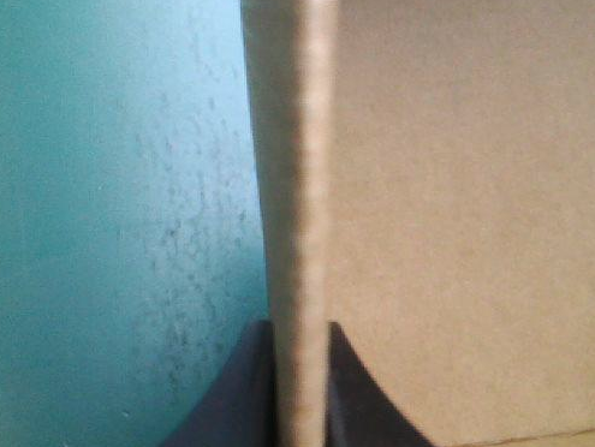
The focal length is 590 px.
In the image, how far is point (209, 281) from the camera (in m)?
0.317

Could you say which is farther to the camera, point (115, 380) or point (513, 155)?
point (115, 380)

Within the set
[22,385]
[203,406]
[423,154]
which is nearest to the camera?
[203,406]

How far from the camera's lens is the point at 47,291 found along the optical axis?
1.001 ft

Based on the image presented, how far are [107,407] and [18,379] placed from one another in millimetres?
45

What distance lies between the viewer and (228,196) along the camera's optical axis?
1.086ft

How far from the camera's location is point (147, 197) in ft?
1.066

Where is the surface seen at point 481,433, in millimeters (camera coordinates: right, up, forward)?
(59, -67, 195)

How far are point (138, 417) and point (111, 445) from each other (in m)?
0.017

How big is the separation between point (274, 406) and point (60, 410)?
236mm

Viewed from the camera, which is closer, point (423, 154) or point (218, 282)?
point (423, 154)

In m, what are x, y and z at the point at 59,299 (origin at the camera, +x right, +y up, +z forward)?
(-0.121, -0.039, 0.305)

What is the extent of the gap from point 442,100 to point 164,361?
0.657 feet

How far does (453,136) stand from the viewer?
176mm

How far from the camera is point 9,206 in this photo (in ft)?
1.031

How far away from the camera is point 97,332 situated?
30.3 centimetres

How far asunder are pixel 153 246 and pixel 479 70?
0.203 meters

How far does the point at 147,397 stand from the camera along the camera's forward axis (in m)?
0.298

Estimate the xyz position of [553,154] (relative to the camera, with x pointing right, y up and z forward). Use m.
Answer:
(0.077, 0.021, 0.180)

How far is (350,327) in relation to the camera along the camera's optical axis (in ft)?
0.599

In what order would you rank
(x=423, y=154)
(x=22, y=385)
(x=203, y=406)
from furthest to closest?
(x=22, y=385) > (x=423, y=154) > (x=203, y=406)

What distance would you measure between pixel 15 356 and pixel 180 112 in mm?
155

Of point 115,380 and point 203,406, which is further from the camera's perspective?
point 115,380
